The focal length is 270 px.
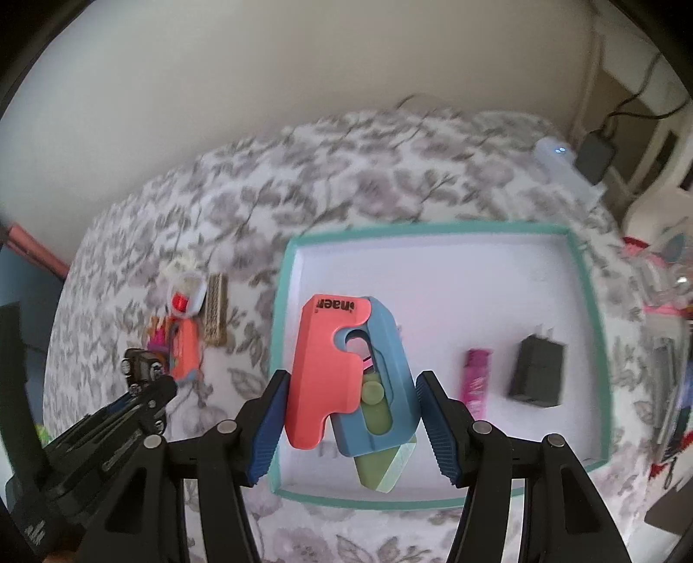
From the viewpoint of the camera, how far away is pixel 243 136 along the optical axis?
16.45 inches

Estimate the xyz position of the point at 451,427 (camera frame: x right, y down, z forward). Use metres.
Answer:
(0.032, 0.038, 0.074)

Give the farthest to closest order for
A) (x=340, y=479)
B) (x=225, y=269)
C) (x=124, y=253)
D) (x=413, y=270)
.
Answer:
(x=124, y=253)
(x=225, y=269)
(x=413, y=270)
(x=340, y=479)

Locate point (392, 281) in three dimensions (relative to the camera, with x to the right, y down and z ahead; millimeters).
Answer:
(38, -21, 243)

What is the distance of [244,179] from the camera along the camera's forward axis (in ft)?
1.162

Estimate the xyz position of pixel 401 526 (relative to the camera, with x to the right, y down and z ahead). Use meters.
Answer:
(0.042, 0.186, 0.163)

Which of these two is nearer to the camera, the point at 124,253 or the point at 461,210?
the point at 461,210

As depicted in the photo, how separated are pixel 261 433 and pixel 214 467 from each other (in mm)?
21

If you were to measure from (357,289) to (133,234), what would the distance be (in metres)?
0.496

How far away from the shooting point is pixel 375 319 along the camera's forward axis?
0.117 meters

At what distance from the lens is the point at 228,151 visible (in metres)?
0.407

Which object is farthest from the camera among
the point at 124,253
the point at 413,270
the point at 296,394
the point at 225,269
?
the point at 124,253

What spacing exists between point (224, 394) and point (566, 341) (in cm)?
33.9

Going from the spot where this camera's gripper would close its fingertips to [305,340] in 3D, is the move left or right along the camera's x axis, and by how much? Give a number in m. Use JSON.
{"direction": "left", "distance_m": 0.021}

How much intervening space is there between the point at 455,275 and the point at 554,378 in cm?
12.8

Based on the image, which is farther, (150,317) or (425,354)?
(150,317)

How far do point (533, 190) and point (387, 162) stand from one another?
7.57 inches

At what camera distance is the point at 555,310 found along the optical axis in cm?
20.0

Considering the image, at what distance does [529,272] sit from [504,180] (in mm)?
132

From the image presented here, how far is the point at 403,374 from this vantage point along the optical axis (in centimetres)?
10.6

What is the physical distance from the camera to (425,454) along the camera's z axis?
0.184 metres

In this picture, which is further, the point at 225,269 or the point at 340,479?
the point at 225,269

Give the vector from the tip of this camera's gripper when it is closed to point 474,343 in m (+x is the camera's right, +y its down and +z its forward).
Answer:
(0.103, -0.004, 0.079)

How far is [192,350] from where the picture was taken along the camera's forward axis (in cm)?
24.8

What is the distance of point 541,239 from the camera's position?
21.8cm

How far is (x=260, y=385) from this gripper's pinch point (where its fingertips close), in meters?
0.142

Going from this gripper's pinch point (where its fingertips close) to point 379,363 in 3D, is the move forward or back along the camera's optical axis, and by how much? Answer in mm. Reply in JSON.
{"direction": "back", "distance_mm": 20}
